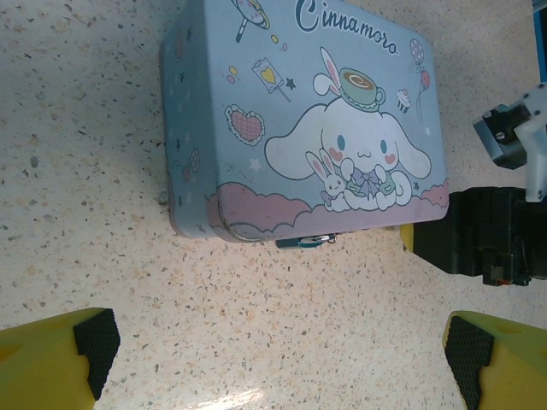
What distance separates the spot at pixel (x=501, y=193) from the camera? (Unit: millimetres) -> 219
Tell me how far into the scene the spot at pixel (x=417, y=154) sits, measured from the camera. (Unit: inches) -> 8.3
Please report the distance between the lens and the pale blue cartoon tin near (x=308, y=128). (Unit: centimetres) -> 16.2
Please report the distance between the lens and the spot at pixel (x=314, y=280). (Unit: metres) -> 0.250
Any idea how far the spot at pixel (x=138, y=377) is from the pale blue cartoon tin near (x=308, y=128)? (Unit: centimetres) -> 15.8
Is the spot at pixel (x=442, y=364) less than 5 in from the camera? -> no
